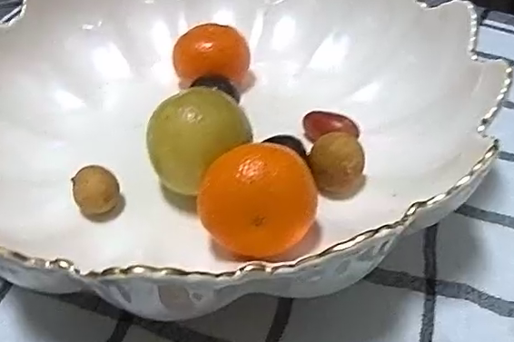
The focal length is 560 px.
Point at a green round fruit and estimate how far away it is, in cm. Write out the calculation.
Location: (197, 123)
Opposite edges: (155, 170), (230, 98)
Size in pixels = sqrt((230 - 155)**2 + (170 - 98)**2) = 104 px
Physical size ~ 4.4 cm
Depth = focal length * physical size / size in pixels = 560 * 4.4 / 104 = 23.7 cm
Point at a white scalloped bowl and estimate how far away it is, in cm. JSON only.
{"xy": [51, 91], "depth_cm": 30.4}
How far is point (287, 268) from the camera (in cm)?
16.2
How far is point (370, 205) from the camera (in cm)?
24.7
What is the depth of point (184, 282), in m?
0.151
